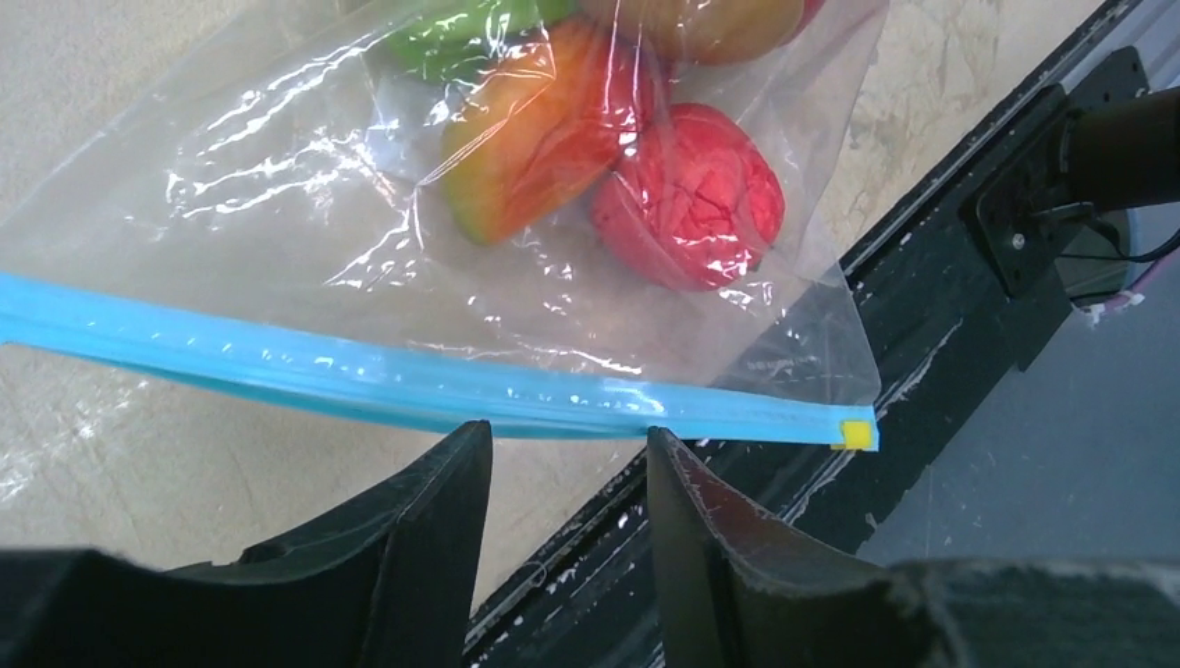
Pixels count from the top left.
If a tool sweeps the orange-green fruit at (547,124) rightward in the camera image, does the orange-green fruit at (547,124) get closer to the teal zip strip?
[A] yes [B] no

[B] no

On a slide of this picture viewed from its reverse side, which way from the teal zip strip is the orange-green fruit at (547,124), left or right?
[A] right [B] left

[B] left

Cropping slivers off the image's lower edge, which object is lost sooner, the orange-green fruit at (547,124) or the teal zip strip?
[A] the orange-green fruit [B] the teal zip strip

[B] the teal zip strip

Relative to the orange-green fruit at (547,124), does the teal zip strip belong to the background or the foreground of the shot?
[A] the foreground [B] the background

[A] the foreground

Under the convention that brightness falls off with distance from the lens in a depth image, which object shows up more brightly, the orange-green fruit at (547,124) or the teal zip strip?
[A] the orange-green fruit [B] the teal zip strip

[B] the teal zip strip

